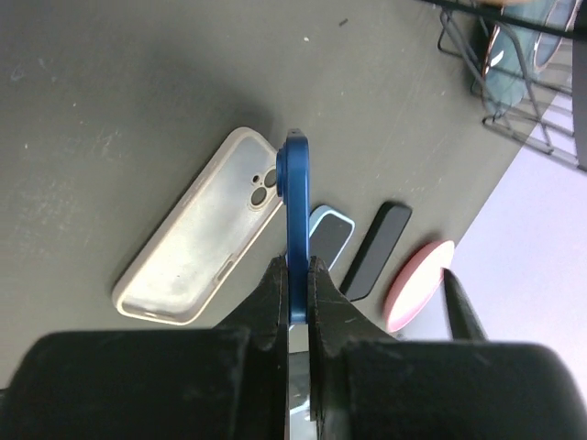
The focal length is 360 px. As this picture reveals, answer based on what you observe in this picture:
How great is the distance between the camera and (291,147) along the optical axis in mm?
115

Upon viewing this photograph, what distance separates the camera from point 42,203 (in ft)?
0.587

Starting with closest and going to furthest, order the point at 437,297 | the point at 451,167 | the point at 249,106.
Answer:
the point at 249,106 → the point at 451,167 → the point at 437,297

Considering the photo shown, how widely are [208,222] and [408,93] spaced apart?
24.6cm

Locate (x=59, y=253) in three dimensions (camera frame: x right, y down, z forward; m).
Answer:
(-0.133, 0.018, 0.197)

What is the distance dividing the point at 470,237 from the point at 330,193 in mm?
627

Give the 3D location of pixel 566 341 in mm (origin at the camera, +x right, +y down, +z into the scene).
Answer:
(539, 243, 712)

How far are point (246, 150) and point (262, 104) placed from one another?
0.033 metres

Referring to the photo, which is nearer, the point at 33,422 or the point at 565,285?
the point at 33,422

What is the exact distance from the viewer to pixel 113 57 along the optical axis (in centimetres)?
17.0

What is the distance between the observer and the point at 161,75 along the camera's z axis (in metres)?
0.189

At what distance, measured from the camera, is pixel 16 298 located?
193mm

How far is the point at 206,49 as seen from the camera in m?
0.199

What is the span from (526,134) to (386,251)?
51.1 cm

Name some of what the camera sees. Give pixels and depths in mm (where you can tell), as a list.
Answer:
- clear phone case [203,248]
- blue phone [295,206]: 118 mm

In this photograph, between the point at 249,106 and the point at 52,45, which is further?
the point at 249,106

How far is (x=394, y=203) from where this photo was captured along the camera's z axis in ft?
1.508

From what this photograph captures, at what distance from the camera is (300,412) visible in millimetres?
593
